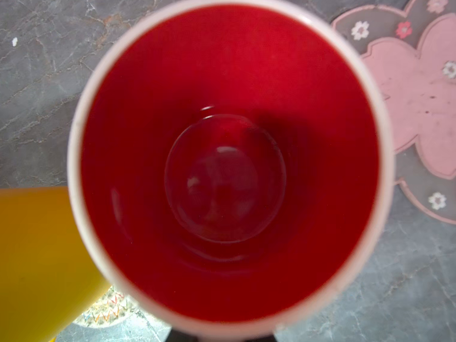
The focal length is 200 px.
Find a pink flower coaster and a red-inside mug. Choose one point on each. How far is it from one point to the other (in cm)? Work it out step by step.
Pink flower coaster: pixel (435, 57), depth ≈ 13.6 cm
Red-inside mug: pixel (231, 164), depth ≈ 12.7 cm
Gap in the image plane ≈ 15.4 cm
Depth gap = 13.6 − 12.7 = 0.9 cm
Total distance = √(gap in the image plane² + depth gap²) = √(15.4² + 0.9²) = 15.4 cm
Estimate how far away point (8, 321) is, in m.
0.072
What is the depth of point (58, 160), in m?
0.176
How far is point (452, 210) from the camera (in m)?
0.134
